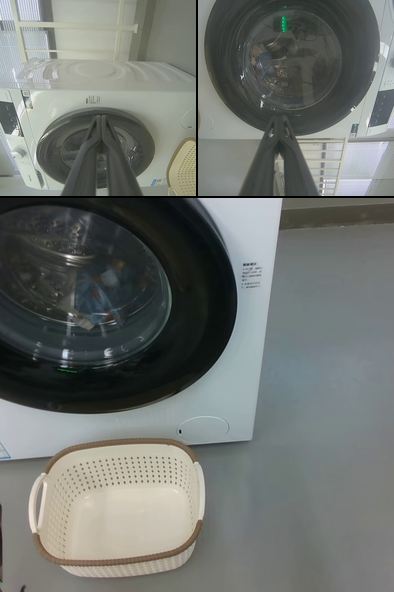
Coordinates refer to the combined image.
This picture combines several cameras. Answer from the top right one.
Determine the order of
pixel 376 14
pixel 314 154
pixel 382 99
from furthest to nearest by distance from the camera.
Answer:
pixel 314 154 > pixel 382 99 > pixel 376 14

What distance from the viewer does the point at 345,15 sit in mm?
308

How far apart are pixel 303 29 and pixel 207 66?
298 mm

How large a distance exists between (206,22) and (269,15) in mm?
174

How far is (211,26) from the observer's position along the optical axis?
305mm

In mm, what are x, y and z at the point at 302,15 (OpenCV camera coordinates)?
(18, -216, 341)

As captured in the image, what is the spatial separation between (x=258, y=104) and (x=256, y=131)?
0.448ft

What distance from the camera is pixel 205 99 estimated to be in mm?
445

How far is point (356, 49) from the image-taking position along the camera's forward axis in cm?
34.6

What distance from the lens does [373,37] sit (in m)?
0.328

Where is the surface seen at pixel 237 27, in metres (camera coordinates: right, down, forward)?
(-0.150, -0.182, 0.319)

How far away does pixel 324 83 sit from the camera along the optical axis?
425 millimetres

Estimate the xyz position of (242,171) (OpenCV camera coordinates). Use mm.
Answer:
(-424, 586, 1009)

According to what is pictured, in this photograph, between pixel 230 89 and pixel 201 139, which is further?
pixel 201 139

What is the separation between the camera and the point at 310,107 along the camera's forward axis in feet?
1.465

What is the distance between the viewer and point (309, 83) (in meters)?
0.445

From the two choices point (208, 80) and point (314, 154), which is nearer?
point (208, 80)

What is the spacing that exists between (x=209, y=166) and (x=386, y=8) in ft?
3.056

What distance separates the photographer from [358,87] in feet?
1.275

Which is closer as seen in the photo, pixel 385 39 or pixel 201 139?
pixel 385 39

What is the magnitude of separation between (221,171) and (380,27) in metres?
0.981

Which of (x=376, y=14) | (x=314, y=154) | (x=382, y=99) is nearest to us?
(x=376, y=14)

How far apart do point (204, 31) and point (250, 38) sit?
13.1 cm
